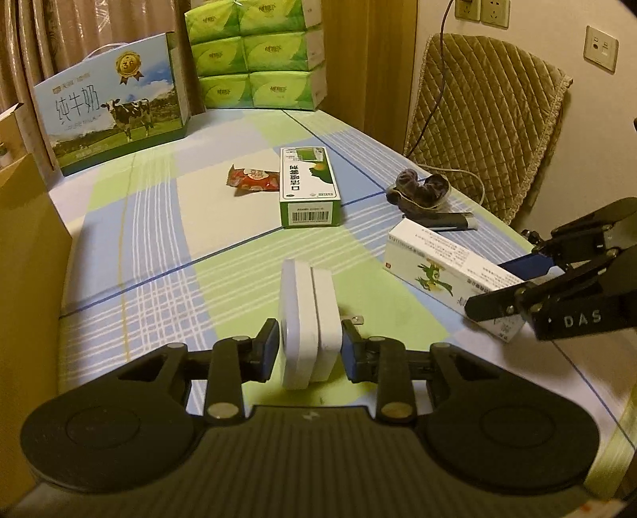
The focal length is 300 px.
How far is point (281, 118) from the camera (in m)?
0.512
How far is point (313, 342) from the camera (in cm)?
12.4
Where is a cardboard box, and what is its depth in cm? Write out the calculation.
Position in the image: (308, 197)
Edges: (280, 187), (337, 186)
Size in the image = sqrt((337 - 280)^2 + (187 - 186)^2) = 57 px
Real size ≈ 5.5 cm
Depth = focal length * real size / size in the image = 300 * 5.5 / 57 = 28.9 cm
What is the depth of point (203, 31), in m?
0.449
